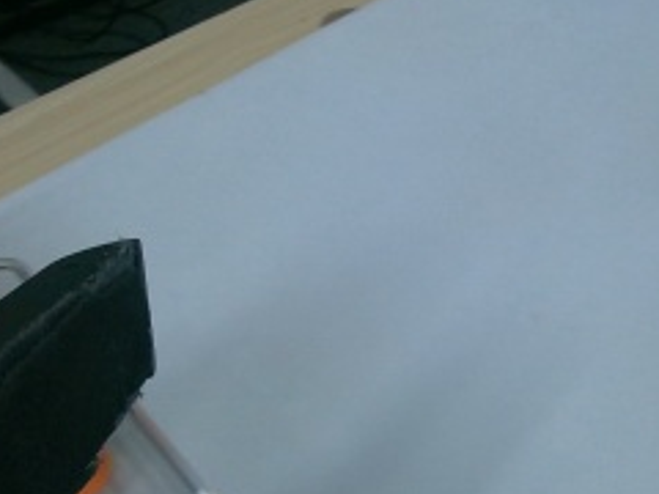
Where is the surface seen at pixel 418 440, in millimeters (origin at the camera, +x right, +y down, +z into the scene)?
(36, 77, 239)

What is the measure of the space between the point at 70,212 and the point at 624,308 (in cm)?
28.3

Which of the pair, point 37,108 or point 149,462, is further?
point 37,108

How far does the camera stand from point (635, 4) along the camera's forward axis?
17.34 inches

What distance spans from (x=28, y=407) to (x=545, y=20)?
45.4 centimetres

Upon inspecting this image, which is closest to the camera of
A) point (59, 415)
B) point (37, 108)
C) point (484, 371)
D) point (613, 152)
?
point (59, 415)

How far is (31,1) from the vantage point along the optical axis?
1813mm

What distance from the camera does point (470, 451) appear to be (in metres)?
0.24

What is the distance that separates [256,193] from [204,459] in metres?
0.14

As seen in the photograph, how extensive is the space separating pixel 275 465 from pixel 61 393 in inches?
7.12

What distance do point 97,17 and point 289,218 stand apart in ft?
5.60

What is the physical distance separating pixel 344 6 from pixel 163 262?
296 mm

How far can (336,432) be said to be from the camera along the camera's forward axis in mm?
244

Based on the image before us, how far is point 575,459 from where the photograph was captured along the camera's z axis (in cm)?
23.1

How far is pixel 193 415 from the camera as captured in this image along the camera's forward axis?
251 mm

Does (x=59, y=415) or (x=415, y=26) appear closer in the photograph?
(x=59, y=415)

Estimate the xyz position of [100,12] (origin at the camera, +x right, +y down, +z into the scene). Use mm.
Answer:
(-663, -686, 1777)

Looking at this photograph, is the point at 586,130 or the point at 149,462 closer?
the point at 149,462

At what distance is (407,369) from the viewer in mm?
259

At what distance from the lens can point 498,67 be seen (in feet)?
1.29

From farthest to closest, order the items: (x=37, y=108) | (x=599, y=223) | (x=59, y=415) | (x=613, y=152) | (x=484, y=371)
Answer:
1. (x=37, y=108)
2. (x=613, y=152)
3. (x=599, y=223)
4. (x=484, y=371)
5. (x=59, y=415)

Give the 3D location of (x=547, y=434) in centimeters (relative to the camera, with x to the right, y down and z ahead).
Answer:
(8.9, 7.7, 23.8)

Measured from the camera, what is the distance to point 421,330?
270 mm
